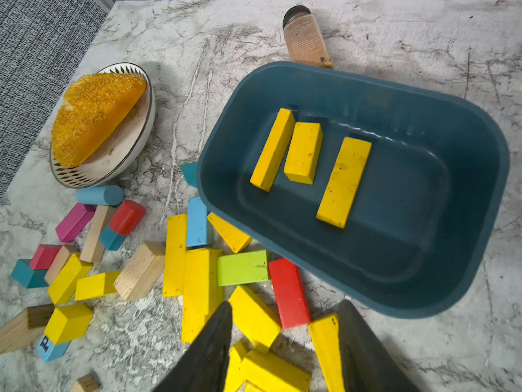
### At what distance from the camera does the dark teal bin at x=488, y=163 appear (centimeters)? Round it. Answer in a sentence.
The range from the camera to the dark teal bin at x=488, y=163 is 16 cm.

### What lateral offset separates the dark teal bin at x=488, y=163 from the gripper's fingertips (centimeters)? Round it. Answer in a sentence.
The lateral move that lines the hand up with the dark teal bin at x=488, y=163 is 15 cm right.

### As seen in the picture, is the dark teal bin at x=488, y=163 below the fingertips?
No.

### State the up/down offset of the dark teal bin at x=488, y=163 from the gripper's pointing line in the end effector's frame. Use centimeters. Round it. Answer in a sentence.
Aligning the fingers with the dark teal bin at x=488, y=163, as seen in the wrist camera, takes a vertical move of 3 cm up.

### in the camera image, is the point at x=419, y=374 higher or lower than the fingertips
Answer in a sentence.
The point at x=419, y=374 is lower in the camera image.

